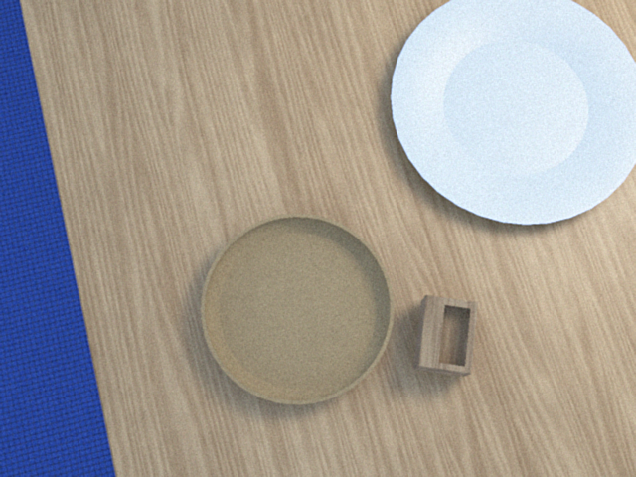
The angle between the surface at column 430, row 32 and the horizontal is 11 degrees.
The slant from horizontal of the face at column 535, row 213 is 11 degrees.
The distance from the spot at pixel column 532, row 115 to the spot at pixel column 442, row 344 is 25 centimetres.
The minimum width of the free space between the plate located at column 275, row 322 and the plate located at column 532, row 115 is 9 centimetres.
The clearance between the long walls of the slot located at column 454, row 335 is 2 centimetres.
